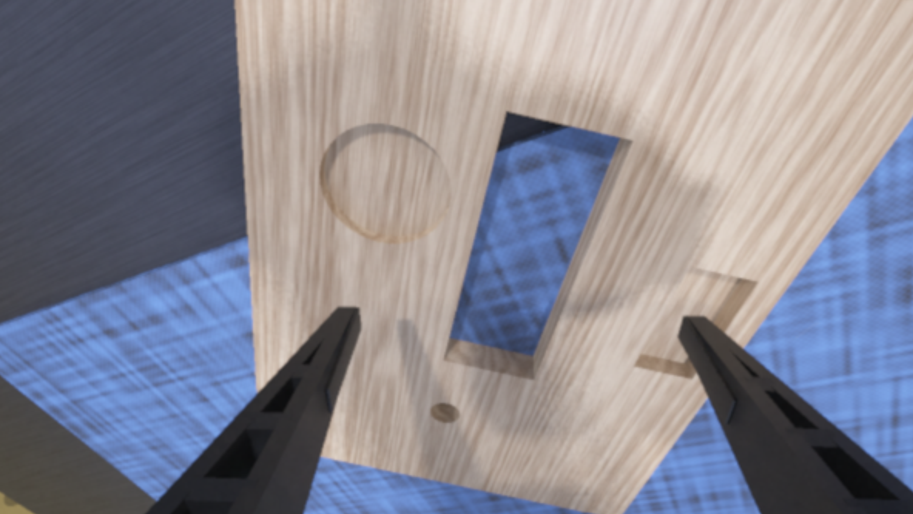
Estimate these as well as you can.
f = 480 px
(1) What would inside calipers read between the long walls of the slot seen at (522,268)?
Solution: around 2.9 cm
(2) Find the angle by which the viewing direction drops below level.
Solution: around 54°
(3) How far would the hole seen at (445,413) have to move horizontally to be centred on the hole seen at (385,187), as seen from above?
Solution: around 8.7 cm
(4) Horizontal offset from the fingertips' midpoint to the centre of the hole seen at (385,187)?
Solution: around 4.0 cm
